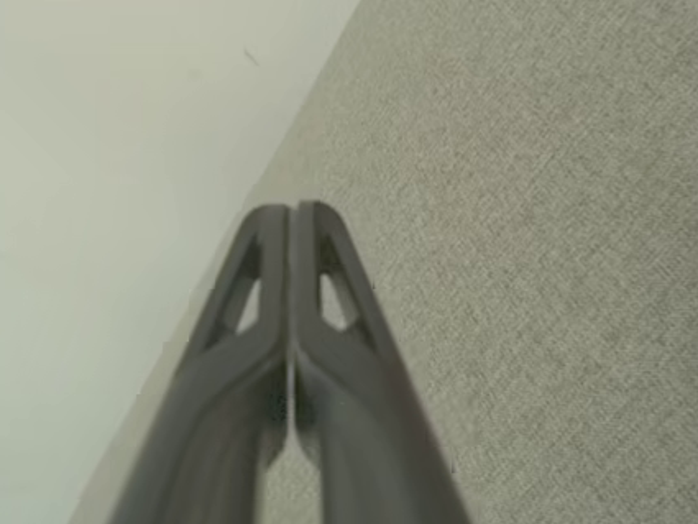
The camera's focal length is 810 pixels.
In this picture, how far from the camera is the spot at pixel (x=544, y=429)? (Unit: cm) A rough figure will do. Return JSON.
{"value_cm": 22}
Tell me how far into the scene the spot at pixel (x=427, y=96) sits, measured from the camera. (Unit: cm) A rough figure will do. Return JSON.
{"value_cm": 32}
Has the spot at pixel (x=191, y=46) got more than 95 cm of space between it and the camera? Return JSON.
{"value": false}
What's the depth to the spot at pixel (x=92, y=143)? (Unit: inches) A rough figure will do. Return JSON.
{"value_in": 26}
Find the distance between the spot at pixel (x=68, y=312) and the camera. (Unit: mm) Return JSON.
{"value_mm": 759}
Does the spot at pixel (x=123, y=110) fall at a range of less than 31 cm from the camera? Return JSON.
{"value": false}
